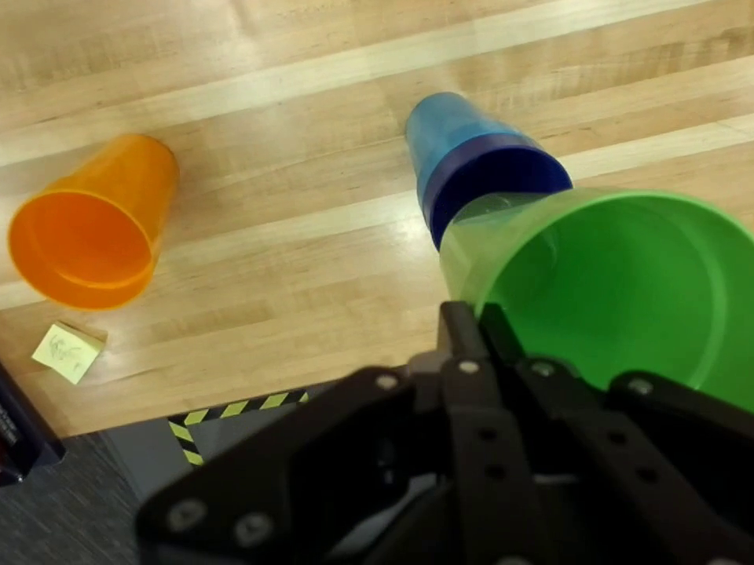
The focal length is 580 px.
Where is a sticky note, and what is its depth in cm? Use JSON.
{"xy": [67, 351], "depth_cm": 56.6}
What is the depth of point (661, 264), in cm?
21.5
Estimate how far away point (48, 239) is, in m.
0.394
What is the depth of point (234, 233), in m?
0.534
